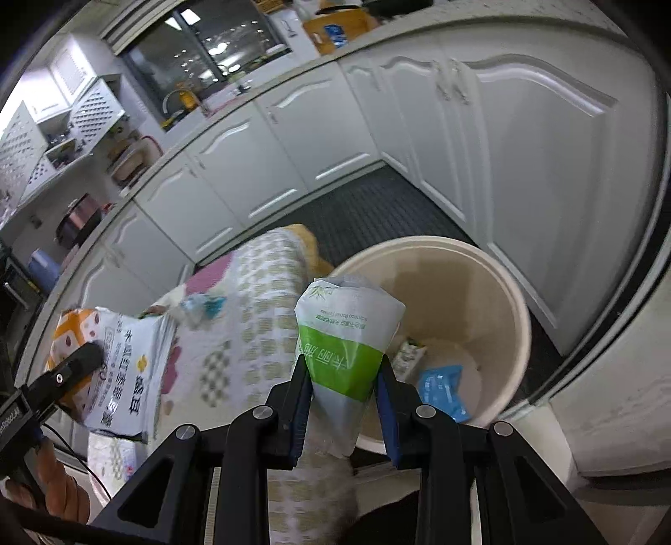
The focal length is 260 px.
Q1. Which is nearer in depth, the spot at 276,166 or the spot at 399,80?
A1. The spot at 399,80.

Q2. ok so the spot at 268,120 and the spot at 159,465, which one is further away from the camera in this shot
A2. The spot at 268,120.

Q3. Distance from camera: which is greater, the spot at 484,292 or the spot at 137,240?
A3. The spot at 137,240.

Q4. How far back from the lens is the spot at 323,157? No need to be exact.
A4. About 127 cm.

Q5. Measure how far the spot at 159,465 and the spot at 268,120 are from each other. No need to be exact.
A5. About 141 cm.

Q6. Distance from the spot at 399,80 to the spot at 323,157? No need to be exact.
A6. About 77 cm.

